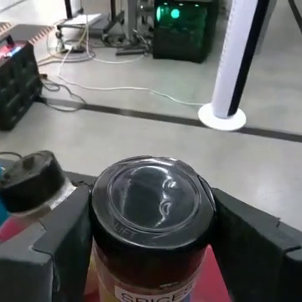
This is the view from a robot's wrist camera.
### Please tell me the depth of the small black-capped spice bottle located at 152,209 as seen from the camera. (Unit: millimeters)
91mm

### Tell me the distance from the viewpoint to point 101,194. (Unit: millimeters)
93mm

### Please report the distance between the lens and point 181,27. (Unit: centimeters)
236.7cm

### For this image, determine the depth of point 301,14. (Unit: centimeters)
301.9cm

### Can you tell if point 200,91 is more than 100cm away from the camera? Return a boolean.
True

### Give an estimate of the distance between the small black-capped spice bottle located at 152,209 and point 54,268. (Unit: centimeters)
3.9cm

